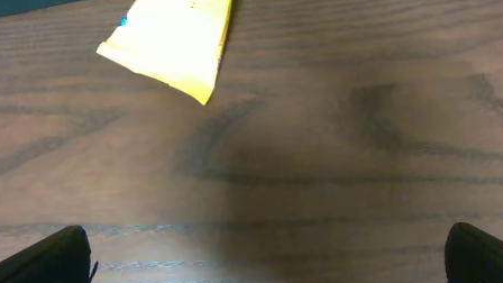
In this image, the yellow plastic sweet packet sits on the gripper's left.
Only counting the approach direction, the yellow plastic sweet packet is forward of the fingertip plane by 0.131 m.
